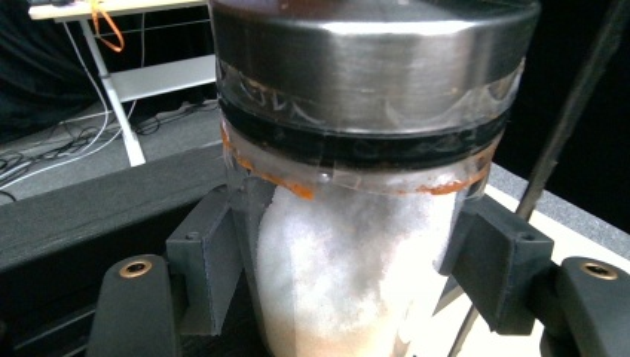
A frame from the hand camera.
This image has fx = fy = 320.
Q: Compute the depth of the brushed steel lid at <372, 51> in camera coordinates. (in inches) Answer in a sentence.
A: The camera sees the brushed steel lid at <372, 51> at a depth of 1.7 in.
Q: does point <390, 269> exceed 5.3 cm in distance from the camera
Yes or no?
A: yes
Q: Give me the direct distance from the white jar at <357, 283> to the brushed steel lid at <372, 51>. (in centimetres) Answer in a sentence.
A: In the real scene, the white jar at <357, 283> and the brushed steel lid at <372, 51> are separated by 4.6 cm, point to point.
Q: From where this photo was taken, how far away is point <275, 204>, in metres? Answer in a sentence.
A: The distance between the lens and point <275, 204> is 0.062 m.
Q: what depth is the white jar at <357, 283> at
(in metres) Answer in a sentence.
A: In camera coordinates, the white jar at <357, 283> has a depth of 0.068 m.
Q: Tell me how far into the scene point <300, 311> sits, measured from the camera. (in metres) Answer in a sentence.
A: In this image, the depth of point <300, 311> is roughly 0.075 m.
